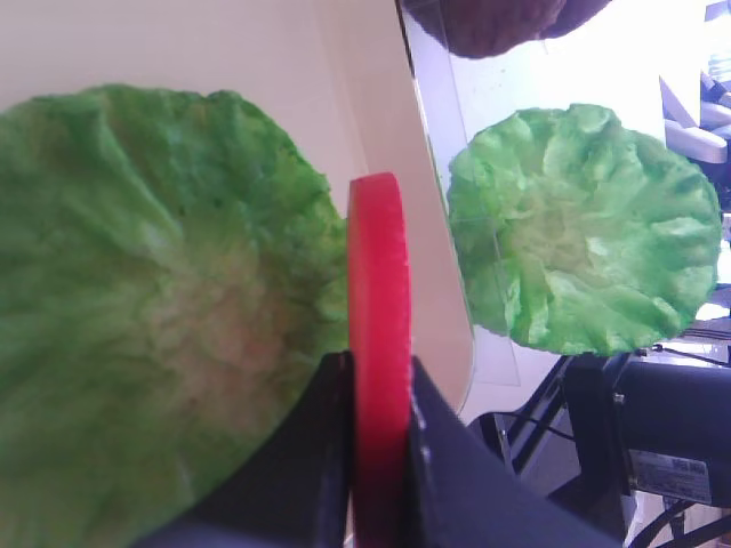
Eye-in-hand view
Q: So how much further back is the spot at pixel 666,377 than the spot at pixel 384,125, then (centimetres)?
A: 19.4 centimeters
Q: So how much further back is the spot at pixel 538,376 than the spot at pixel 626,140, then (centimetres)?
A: 11.8 centimeters
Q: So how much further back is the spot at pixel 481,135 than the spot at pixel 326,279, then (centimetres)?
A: 8.0 centimeters
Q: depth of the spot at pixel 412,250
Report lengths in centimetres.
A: 22.5 centimeters
